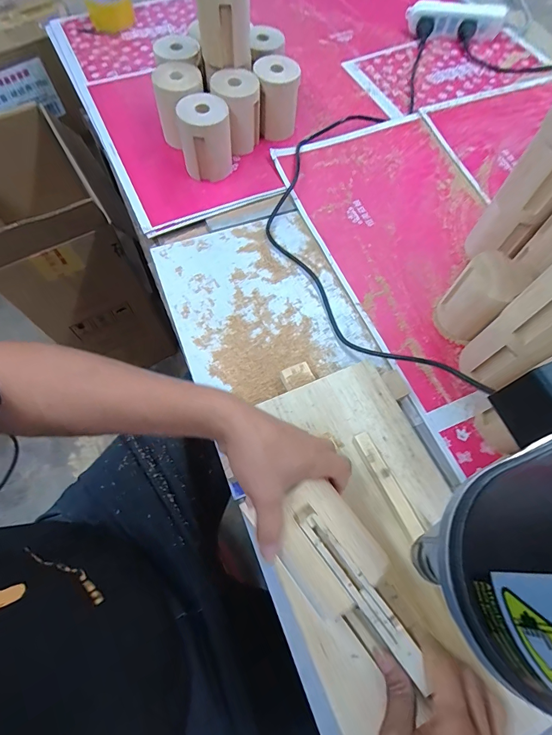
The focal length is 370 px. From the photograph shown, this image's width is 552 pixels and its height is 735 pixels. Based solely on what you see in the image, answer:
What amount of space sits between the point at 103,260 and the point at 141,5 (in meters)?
0.623

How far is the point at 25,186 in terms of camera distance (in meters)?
1.068

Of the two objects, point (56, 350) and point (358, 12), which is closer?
point (56, 350)

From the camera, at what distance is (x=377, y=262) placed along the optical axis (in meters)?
0.593

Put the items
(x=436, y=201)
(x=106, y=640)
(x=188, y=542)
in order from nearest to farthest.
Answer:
(x=106, y=640) → (x=188, y=542) → (x=436, y=201)

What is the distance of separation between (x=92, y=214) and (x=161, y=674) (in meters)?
0.718

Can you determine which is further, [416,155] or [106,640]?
[416,155]

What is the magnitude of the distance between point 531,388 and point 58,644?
1.511 feet

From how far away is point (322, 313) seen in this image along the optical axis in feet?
1.810

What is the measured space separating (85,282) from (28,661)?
736 millimetres

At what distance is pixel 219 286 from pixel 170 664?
0.468 metres

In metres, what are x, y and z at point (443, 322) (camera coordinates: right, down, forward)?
(0.243, -0.065, 0.540)

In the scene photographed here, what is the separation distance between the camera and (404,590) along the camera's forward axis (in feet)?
1.202

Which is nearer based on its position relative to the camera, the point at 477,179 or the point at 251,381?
the point at 251,381

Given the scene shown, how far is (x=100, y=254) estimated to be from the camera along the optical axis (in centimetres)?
81.5

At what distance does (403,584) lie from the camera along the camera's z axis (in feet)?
1.206

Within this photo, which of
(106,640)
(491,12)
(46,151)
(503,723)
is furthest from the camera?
(46,151)

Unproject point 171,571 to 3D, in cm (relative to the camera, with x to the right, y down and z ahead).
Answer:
(-12.5, 24.5, 44.8)

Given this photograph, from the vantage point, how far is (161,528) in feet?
1.536

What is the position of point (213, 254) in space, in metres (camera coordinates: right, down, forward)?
(-0.098, -0.178, 0.587)

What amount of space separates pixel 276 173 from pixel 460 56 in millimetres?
544

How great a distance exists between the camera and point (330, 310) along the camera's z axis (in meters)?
0.557

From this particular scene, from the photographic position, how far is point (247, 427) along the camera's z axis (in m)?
0.304
